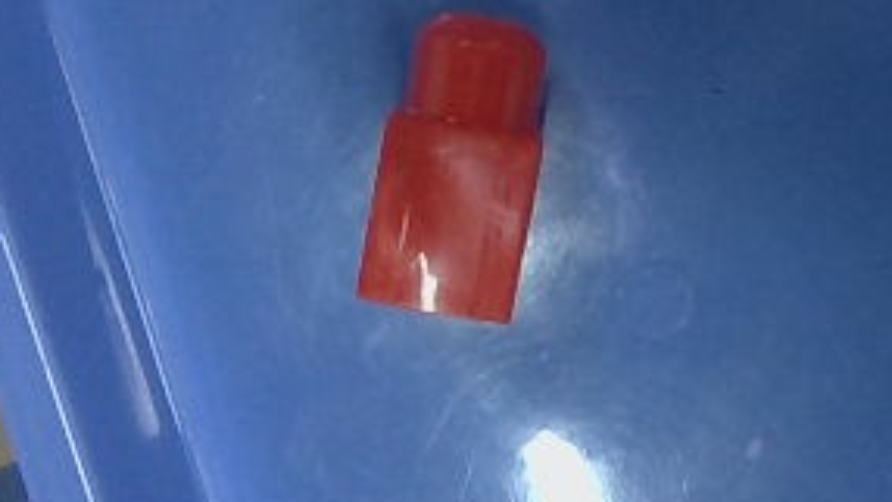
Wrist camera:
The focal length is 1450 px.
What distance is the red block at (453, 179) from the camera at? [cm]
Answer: Close to 27.8 cm.
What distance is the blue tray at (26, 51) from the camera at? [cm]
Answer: Close to 29.5 cm.
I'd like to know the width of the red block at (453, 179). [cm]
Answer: Just about 3.1 cm.
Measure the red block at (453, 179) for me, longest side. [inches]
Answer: around 2.4 in
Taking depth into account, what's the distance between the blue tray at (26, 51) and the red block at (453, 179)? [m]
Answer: My estimate is 0.094 m.
